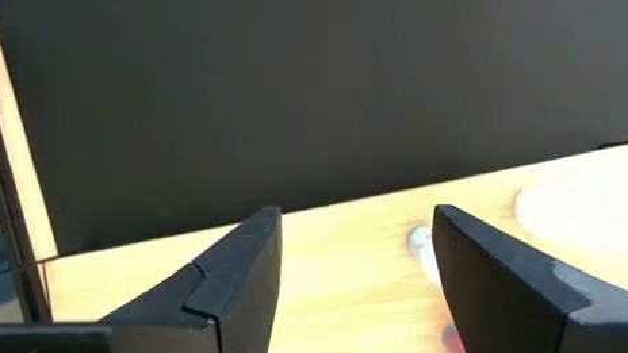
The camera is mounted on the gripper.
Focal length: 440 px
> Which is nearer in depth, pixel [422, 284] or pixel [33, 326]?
Going with pixel [33, 326].
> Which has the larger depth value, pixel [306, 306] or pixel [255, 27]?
Pixel [255, 27] lies farther out.
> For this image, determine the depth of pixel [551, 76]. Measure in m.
About 0.319m.
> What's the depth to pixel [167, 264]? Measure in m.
Roughly 0.291m from the viewpoint.
